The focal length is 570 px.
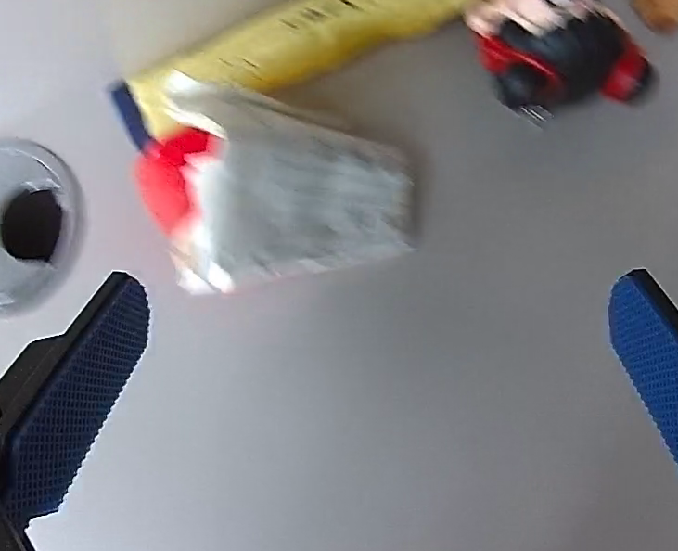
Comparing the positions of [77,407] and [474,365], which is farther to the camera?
[474,365]

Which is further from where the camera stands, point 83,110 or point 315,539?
point 83,110

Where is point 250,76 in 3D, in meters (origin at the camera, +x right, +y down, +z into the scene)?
(-0.030, -0.066, 0.184)

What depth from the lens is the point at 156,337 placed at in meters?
0.178

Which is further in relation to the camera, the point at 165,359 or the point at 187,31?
the point at 187,31

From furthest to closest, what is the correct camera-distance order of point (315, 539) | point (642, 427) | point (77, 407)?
point (642, 427), point (315, 539), point (77, 407)

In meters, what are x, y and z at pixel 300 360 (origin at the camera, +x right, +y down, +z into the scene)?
(-0.012, 0.027, 0.182)

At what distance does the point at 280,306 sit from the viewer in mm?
186

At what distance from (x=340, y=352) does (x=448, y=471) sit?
2.06 inches

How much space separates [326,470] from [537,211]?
120 millimetres

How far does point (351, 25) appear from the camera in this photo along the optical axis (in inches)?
7.45

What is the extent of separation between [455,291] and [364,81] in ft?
0.294

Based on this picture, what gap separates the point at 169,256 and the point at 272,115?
0.062m

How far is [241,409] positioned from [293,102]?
0.113m

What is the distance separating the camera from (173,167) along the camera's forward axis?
16.5 cm

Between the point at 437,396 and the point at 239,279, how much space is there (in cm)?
7.7

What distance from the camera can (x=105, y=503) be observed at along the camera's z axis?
16.0 cm

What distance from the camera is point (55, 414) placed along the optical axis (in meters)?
0.080

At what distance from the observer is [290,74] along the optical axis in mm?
192

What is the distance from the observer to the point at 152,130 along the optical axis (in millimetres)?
191

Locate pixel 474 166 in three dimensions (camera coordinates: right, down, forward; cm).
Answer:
(5.1, -4.0, 21.0)

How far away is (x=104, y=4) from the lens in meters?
0.165

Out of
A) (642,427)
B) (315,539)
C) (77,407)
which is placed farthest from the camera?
(642,427)
